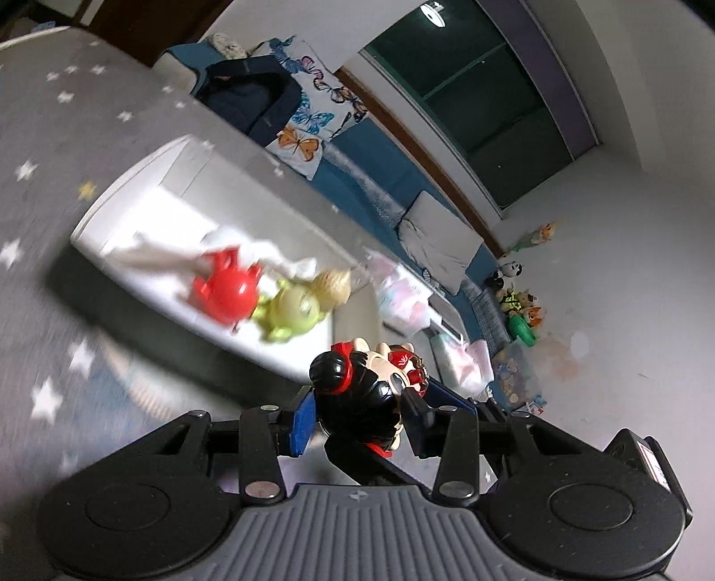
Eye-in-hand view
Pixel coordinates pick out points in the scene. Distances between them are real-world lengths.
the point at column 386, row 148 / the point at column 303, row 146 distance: 0.6 meters
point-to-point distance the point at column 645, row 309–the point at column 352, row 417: 2.4 meters
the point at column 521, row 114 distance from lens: 2.3 meters
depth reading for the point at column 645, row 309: 1.6 meters
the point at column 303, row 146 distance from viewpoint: 1.4 meters
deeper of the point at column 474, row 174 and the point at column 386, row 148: the point at column 474, row 174
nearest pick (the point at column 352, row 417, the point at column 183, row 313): the point at column 352, row 417
